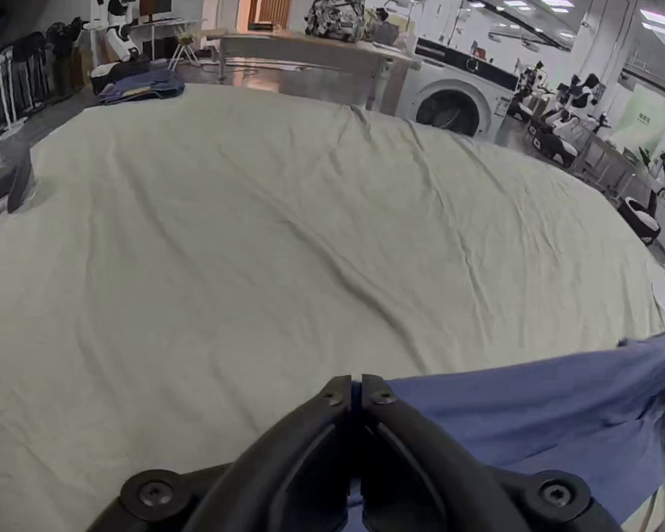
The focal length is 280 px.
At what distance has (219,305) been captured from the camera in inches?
10.35

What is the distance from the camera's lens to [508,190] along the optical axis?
567 mm

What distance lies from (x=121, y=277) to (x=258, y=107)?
0.567 m

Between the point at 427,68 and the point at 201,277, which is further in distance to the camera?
the point at 427,68

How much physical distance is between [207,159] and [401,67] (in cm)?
106.5

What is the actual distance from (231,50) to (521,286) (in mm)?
1383

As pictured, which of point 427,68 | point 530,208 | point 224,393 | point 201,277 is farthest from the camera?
point 427,68

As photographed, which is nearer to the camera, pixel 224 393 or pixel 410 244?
pixel 224 393

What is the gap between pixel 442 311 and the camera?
0.311m

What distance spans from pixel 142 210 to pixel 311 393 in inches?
12.21

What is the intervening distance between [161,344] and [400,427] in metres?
0.232

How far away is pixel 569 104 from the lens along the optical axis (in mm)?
2759

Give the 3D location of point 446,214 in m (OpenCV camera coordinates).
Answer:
(0.190, -0.085, 0.442)

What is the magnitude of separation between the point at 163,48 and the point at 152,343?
5.470 meters

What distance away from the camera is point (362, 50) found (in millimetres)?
902

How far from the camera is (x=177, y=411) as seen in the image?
19.2cm

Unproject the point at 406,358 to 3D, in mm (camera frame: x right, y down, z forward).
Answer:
(72, 92, 266)

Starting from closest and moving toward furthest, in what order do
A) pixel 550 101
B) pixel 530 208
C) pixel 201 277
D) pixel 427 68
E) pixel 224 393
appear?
pixel 224 393 < pixel 201 277 < pixel 530 208 < pixel 427 68 < pixel 550 101

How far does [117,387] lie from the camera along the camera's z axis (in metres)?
0.188

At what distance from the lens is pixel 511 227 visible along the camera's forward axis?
46.2 centimetres

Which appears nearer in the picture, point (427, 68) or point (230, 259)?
point (230, 259)

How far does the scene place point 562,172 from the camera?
85.4 cm

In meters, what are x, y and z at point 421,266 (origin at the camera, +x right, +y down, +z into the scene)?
(0.115, 0.001, 0.351)
